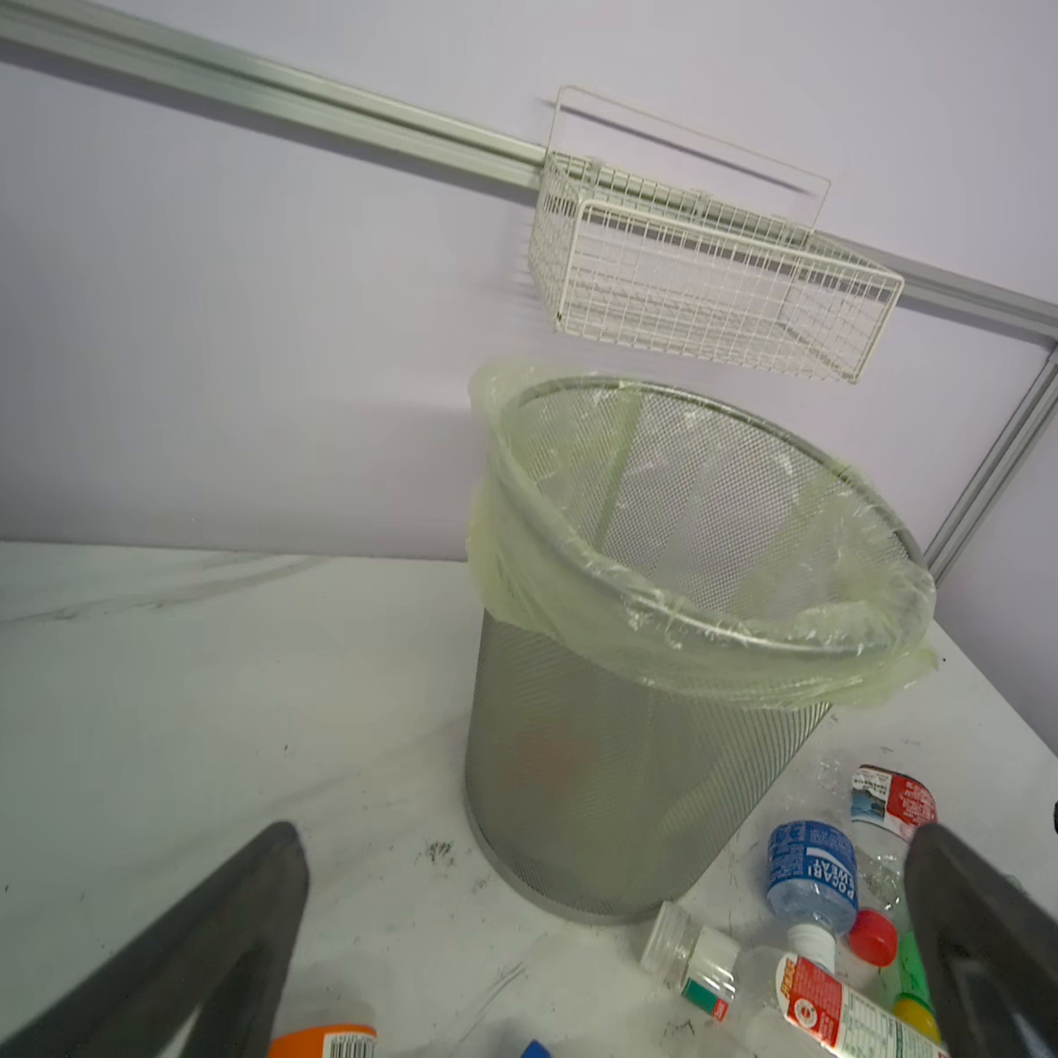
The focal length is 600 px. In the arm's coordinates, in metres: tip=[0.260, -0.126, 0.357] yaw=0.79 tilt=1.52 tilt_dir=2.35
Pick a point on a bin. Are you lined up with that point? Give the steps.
Bin: at (699, 523)
Spot straight below the gripper: below the image
Gap right in the image ≈ 0.114 m
Gap up in the image ≈ 0.376 m
Image right, in the arm's axes = (cos(yaw), sin(yaw)) = (cos(0.79), sin(0.79)) = (0.704, 0.710)
Image up, in the arm's axes = (-sin(yaw), cos(yaw)) = (-0.710, 0.704)
Move = gap right · image right + gap up · image up = 0.114 · (0.704, 0.710) + 0.376 · (-0.710, 0.704) = (-0.187, 0.346) m
Goal = tip + move = (0.260, -0.126) + (-0.187, 0.346) = (0.073, 0.220) m
Length of the move = √((-0.187)² + 0.346²) = 0.393 m
Lined up (within 0.02 m)? 0.393 ≥ 0.02, so no
